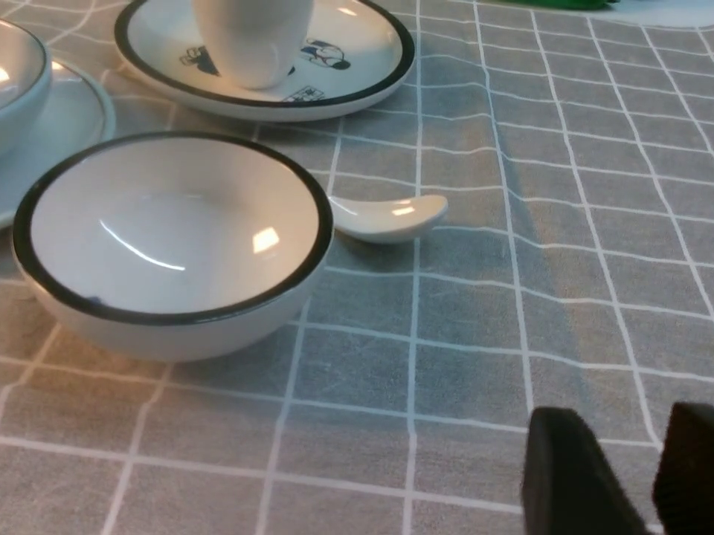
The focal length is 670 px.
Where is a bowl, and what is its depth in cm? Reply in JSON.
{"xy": [172, 229], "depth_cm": 28.5}
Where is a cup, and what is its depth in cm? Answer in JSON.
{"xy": [254, 30], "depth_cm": 38.3}
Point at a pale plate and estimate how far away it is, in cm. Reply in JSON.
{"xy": [356, 54], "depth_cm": 46.3}
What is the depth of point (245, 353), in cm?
27.8
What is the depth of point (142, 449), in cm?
24.0
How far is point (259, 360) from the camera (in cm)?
27.6
